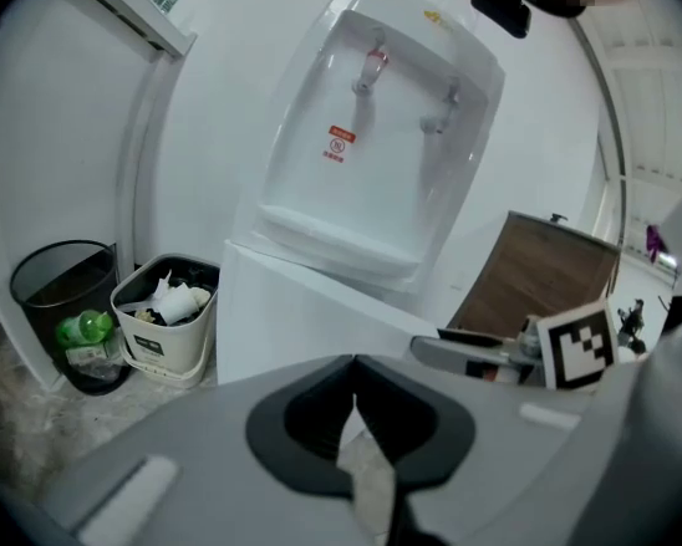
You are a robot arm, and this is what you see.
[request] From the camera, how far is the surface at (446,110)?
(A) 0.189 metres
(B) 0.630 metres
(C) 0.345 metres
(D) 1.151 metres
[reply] A
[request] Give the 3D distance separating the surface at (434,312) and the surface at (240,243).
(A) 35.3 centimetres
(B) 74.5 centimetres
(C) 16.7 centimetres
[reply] B
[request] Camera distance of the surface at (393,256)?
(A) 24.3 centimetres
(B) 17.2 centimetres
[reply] A
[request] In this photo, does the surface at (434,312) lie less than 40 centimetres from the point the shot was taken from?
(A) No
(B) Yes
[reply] A
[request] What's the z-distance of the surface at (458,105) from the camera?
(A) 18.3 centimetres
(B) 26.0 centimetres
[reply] A
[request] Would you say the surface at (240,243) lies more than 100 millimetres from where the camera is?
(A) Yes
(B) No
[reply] A
